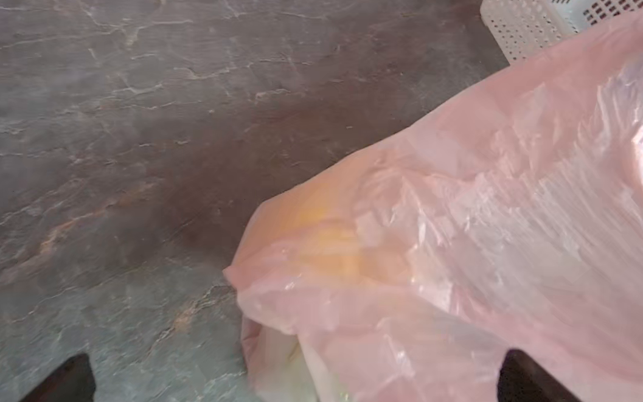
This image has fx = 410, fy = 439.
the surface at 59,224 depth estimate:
30.6 centimeters
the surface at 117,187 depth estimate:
33.0 centimeters
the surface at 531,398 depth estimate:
8.6 centimeters
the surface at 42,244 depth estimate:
29.7 centimeters
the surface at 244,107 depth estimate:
39.9 centimeters
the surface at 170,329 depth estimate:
30.6 centimeters
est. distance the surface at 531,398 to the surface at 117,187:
32.4 centimeters
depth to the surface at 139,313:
30.3 centimeters
